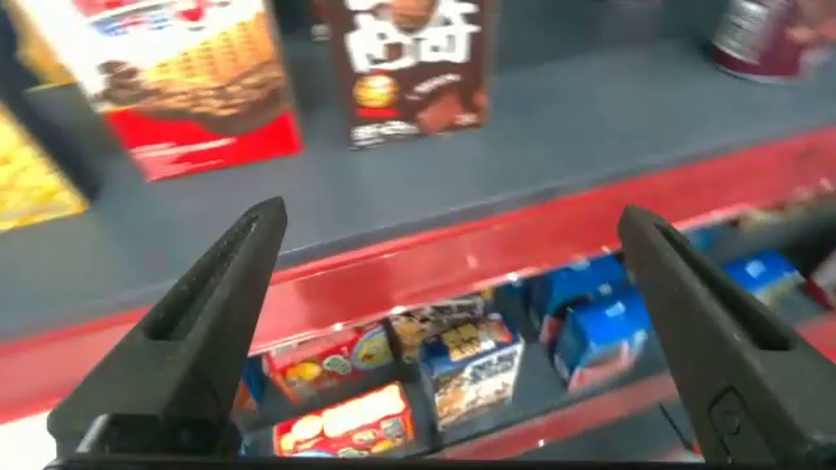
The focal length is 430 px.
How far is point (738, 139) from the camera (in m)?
0.268
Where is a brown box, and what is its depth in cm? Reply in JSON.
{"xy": [412, 65], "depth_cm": 24.2}
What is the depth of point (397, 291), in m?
0.235
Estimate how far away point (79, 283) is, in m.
0.218
